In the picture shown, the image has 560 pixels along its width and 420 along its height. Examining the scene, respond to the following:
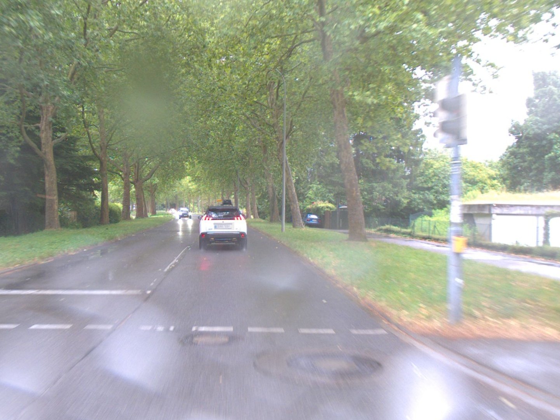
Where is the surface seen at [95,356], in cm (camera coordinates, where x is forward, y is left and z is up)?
(635, 189, -143)

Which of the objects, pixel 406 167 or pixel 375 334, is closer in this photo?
pixel 375 334

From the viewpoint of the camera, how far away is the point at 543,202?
3872 cm

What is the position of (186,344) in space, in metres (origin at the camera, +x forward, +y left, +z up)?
(6.98, 1.05, -1.44)

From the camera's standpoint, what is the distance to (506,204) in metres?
38.5

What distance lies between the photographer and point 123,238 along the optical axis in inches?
1128

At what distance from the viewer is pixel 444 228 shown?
3901 cm

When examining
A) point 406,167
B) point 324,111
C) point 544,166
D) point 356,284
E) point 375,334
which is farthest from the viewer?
point 544,166

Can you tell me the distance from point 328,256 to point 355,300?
7046 millimetres

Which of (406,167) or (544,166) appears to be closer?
(406,167)

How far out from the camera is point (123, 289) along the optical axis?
1130 cm

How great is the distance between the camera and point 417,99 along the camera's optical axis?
24.5 m

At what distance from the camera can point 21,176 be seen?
4204 centimetres

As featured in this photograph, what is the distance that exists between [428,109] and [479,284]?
541 inches

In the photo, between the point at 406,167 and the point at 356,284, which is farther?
the point at 406,167

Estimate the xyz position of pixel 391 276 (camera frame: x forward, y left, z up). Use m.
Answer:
(12.39, -2.18, -1.24)

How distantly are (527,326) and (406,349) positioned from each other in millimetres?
1947

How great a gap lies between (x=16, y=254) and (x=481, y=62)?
52.4 ft

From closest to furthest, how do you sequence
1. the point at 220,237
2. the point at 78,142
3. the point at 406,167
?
the point at 220,237
the point at 406,167
the point at 78,142

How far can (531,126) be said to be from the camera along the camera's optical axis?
61291 millimetres

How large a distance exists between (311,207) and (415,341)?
62.2 metres

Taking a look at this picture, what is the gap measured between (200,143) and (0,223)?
27.9 m

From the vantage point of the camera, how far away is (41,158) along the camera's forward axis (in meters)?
39.2
